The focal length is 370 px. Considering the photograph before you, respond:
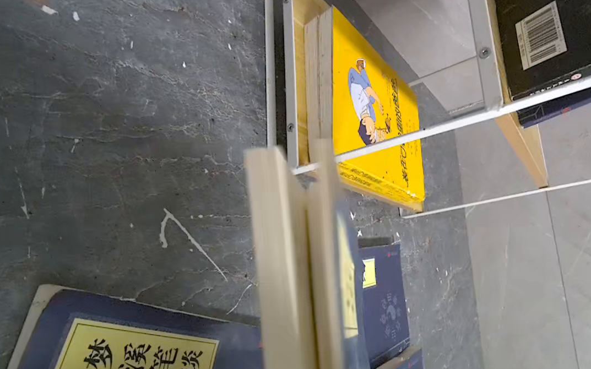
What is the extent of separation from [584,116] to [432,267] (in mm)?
529

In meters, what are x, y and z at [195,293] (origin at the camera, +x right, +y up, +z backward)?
(-0.068, -0.073, -0.271)

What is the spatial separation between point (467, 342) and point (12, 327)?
0.72 metres

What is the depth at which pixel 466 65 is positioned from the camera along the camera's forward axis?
76.4 centimetres

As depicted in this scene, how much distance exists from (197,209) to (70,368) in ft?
0.40

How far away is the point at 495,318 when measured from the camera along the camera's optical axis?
31.23 inches

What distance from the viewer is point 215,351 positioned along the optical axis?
0.26 metres

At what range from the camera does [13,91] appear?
8.75 inches

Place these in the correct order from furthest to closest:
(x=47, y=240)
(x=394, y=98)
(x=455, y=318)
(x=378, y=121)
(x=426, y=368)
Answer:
1. (x=455, y=318)
2. (x=426, y=368)
3. (x=394, y=98)
4. (x=378, y=121)
5. (x=47, y=240)

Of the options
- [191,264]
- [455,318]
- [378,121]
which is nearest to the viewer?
[191,264]

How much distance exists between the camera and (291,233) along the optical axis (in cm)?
7.0

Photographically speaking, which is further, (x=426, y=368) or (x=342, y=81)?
(x=426, y=368)

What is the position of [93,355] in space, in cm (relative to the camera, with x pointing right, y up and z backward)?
(-10.3, -8.4, -20.5)

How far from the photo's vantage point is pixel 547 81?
240 millimetres

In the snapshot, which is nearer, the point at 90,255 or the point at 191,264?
the point at 90,255

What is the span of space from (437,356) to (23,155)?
0.58 m

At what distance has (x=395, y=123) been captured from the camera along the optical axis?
1.478ft

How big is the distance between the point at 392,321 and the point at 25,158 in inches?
15.65

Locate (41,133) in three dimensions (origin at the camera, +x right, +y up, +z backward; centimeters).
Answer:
(-13.6, 2.5, -22.7)

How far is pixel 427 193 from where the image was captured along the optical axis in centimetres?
67.6

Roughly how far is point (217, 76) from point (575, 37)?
27.2 cm

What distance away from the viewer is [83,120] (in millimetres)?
244

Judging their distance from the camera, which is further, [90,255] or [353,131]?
[353,131]
